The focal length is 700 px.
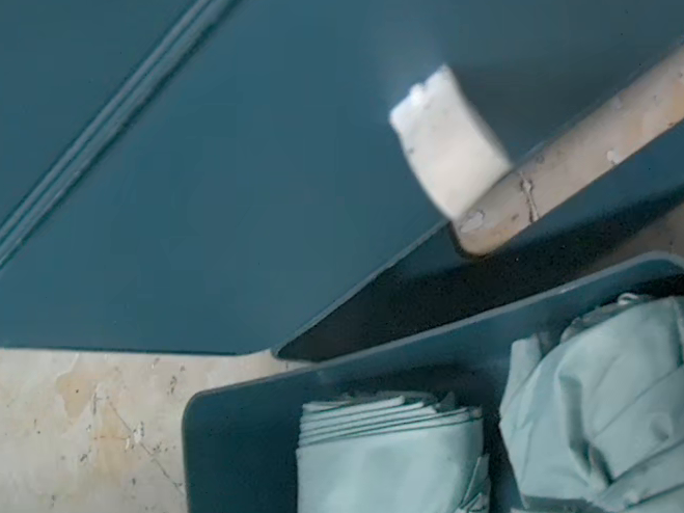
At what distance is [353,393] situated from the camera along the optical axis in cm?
23.3

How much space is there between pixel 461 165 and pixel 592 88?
0.04m

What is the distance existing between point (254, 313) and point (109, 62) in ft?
0.27

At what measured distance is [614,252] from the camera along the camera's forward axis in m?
0.21

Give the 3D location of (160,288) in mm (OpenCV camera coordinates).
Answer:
(-34, 7, 154)

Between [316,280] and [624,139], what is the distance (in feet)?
0.36

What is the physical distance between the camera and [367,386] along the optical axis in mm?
232

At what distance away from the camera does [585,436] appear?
15.2cm

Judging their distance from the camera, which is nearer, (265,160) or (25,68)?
(25,68)

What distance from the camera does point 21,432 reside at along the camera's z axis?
0.46m

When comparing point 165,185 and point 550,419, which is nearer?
point 165,185

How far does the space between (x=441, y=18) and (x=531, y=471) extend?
104mm

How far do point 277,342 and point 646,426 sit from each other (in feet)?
0.32

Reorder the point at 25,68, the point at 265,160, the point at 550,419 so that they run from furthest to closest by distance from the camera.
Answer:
1. the point at 550,419
2. the point at 265,160
3. the point at 25,68

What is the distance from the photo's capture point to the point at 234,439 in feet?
0.82

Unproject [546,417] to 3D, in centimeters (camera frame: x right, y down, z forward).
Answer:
(4.9, 3.6, 15.9)

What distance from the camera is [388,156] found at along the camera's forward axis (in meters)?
0.13

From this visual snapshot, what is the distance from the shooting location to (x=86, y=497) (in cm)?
40.0

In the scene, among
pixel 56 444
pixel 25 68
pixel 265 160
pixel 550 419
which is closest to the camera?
pixel 25 68

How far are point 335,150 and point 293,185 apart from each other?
11mm

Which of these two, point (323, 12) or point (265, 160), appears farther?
point (265, 160)

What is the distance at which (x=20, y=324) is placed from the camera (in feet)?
0.51

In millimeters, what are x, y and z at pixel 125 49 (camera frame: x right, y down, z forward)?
(-25, -24, 103)
